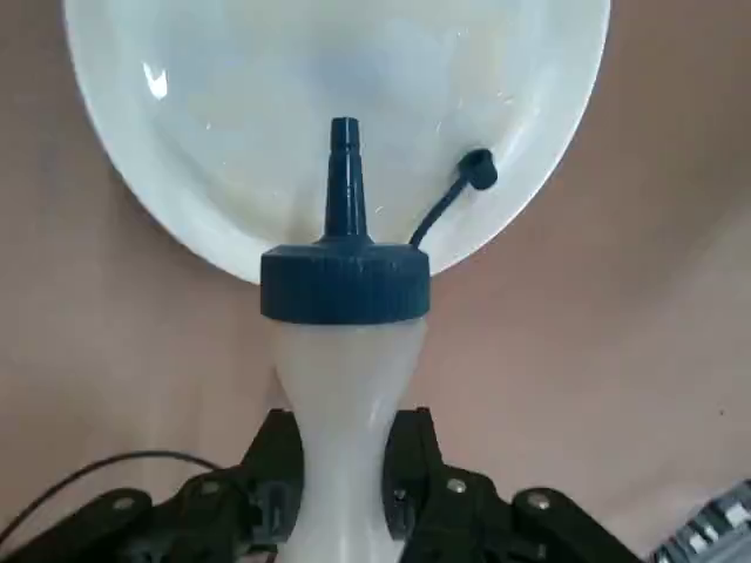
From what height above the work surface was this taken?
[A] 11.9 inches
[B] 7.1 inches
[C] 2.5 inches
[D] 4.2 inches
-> [B] 7.1 inches
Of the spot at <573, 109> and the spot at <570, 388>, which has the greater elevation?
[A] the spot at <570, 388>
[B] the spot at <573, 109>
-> [B] the spot at <573, 109>
